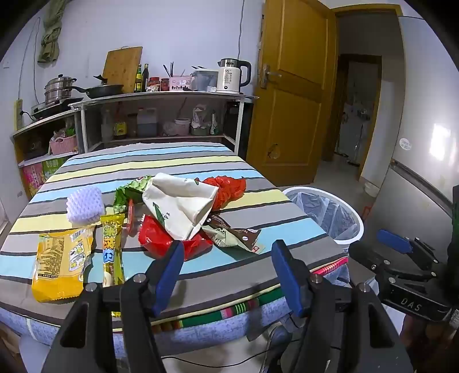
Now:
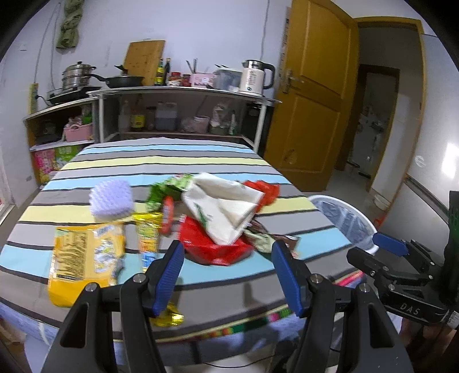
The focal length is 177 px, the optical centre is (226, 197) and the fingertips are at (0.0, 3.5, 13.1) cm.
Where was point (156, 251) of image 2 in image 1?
[115, 248]
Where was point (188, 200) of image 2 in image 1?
[147, 201]
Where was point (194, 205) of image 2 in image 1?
[153, 204]
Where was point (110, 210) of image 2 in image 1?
[83, 215]
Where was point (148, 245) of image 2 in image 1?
[107, 243]
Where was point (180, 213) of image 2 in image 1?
[142, 213]
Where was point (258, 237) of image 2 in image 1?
[216, 232]
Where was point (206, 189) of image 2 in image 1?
[163, 189]
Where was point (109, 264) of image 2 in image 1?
[79, 263]
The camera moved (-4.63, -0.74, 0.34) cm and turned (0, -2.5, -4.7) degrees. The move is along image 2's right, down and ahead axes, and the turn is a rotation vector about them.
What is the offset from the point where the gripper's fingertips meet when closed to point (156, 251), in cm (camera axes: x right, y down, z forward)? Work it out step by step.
Match in image 1: (115, 248)
Lens distortion: too large to triangulate
Depth by eye ≈ 15.7 cm
Right of the camera ≈ -6.9 cm
Down from the camera ≈ 5.3 cm
Offset = (right, down, depth) - fingertips = (-6.9, 5.3, 15.7) - (0.0, 3.5, 13.1) = (-6.9, 1.8, 2.6) cm
Between the fingers? no
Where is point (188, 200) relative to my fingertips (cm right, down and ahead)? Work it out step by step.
Match in image 1: (147, 201)
Lens distortion: too large to triangulate
Depth by eye ≈ 20.9 cm
Right of the camera = (x - centre x) · depth / focal length = (188 - 226) · 20.9 / 177 = -4.5 cm
Down from the camera = (y - centre y) · depth / focal length = (200 - 197) · 20.9 / 177 = 0.4 cm
Offset = (right, down, depth) - fingertips = (-4.5, 0.4, 20.9) - (0.0, 3.5, 13.1) = (-4.5, -3.1, 7.8) cm
Between the fingers? no
